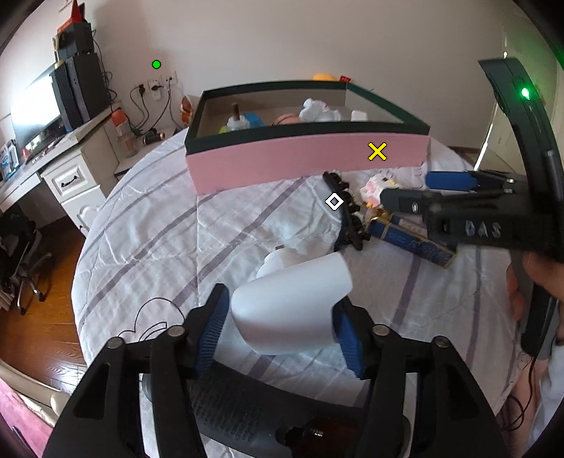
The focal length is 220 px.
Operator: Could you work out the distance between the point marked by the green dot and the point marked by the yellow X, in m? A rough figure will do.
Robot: 1.26m
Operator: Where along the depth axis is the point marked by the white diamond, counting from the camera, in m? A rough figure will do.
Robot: 0.19m
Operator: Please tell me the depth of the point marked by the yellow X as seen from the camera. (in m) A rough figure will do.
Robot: 0.21m
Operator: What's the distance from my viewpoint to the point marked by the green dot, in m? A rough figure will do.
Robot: 0.79m
